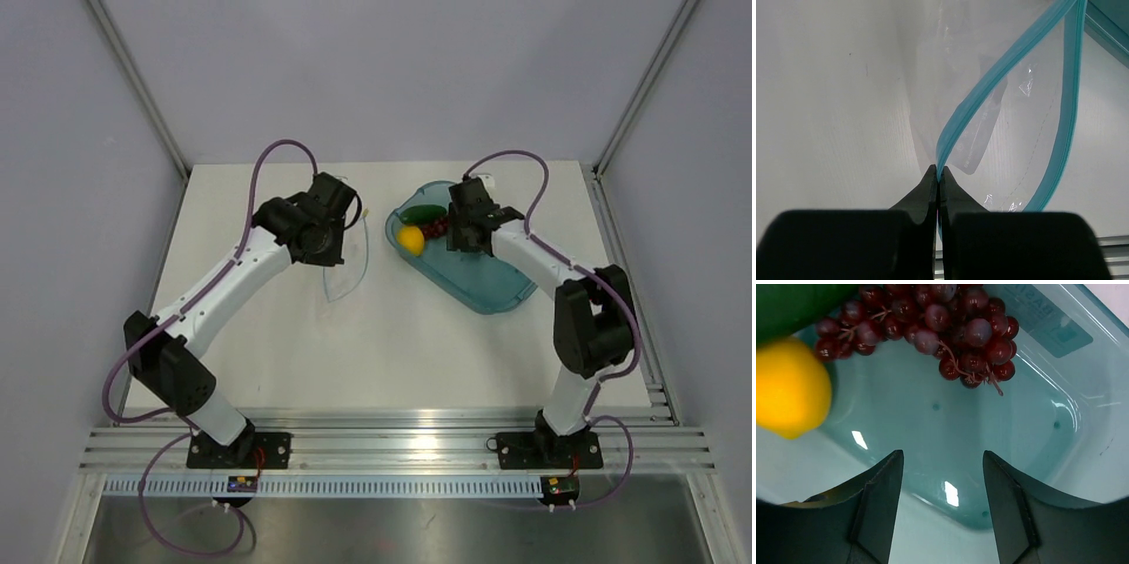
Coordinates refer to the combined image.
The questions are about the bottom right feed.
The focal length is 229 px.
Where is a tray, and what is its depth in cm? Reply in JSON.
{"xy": [1059, 407], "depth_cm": 24.6}
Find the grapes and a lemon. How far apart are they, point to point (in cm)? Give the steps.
Grapes: at (948, 324), depth ≈ 16.9 cm
Lemon: at (788, 389), depth ≈ 17.2 cm
Offset across the image ≈ 13.1 cm
Depth offset = 17.2 − 16.9 = 0.3 cm
Total distance = √(offset across the image² + depth offset²) = √(13.1² + 0.3²) = 13.1 cm
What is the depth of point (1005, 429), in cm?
24.6
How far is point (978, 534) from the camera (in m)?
0.264
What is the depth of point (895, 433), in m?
0.240
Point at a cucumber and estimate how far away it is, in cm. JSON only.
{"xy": [791, 304], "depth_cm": 15.7}
